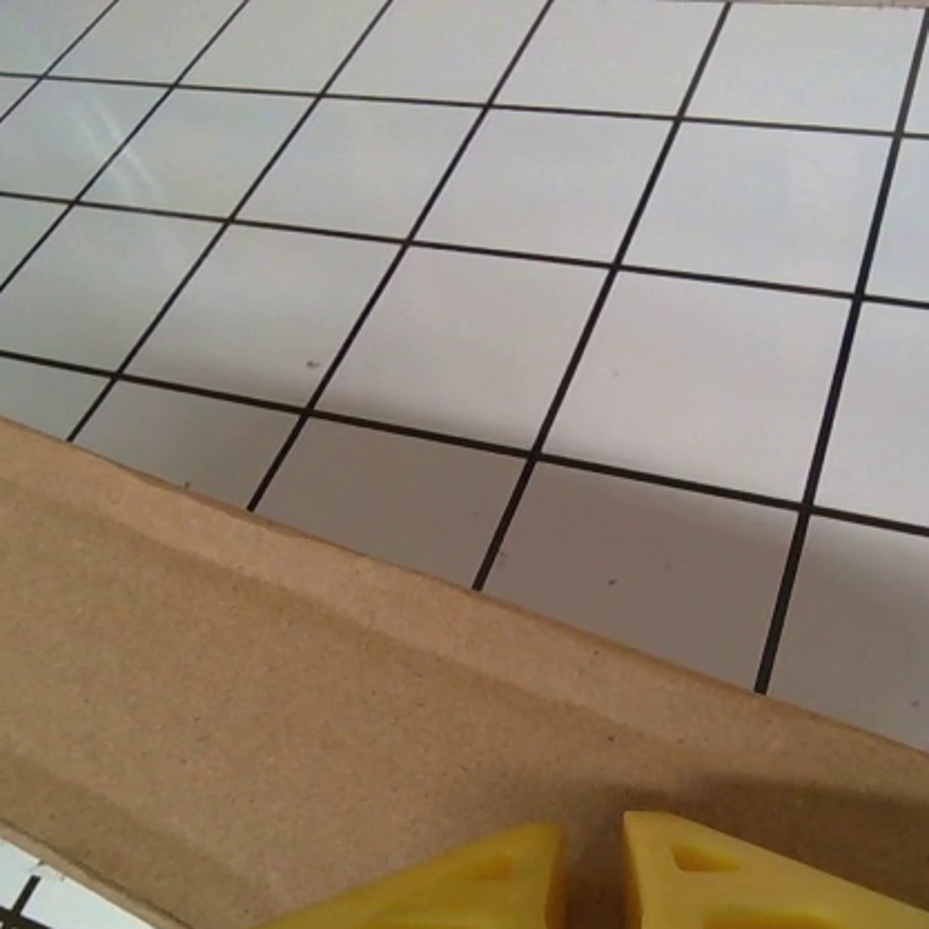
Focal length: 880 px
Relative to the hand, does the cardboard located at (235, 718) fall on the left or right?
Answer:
left
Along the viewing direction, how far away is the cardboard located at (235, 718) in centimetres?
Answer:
11.0
